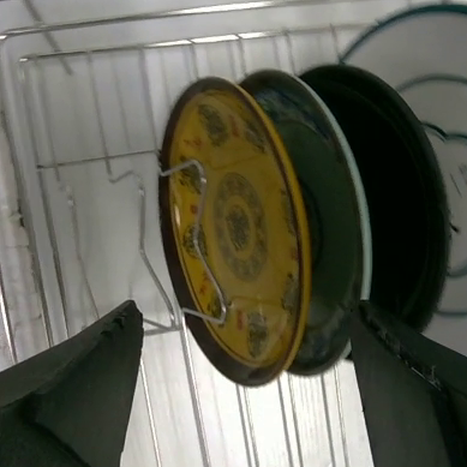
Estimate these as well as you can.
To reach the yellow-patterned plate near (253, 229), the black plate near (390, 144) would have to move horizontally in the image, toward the left.
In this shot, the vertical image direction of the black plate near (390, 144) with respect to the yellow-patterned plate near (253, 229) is up.
